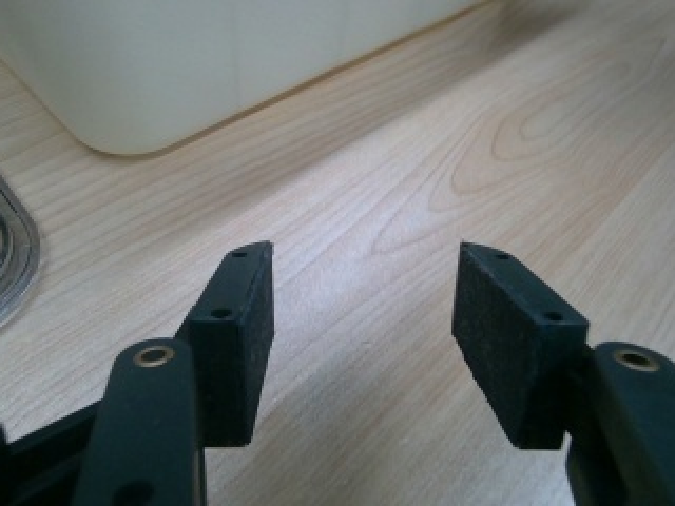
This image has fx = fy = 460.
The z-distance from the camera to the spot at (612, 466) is 62 mm.
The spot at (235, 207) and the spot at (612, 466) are 129 mm apart.
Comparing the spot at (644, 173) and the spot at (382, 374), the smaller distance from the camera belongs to the spot at (382, 374).
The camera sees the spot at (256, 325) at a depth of 80 mm.
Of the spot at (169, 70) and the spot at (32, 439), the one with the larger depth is the spot at (169, 70).
